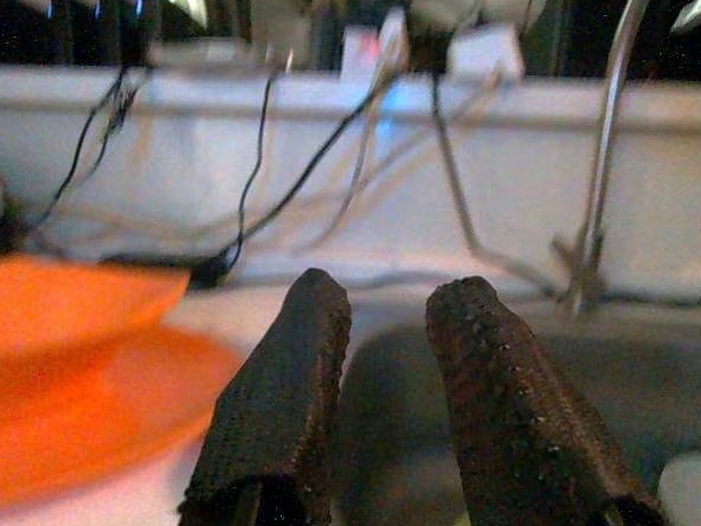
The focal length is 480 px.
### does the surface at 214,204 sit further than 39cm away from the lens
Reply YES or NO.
YES

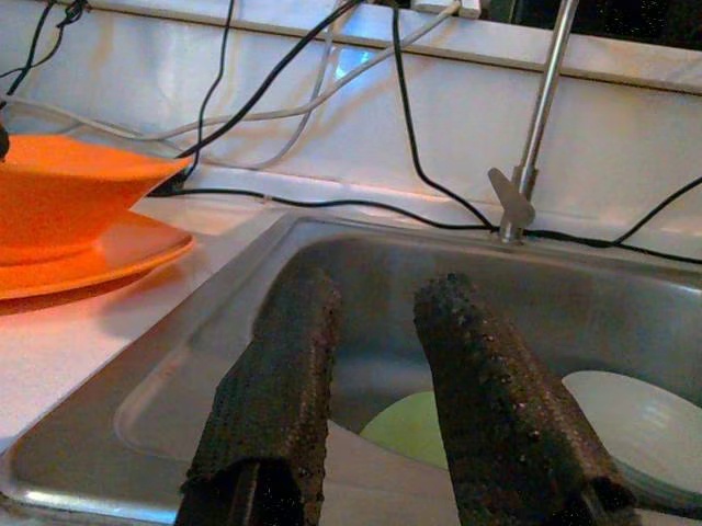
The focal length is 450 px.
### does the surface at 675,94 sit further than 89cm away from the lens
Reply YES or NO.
NO

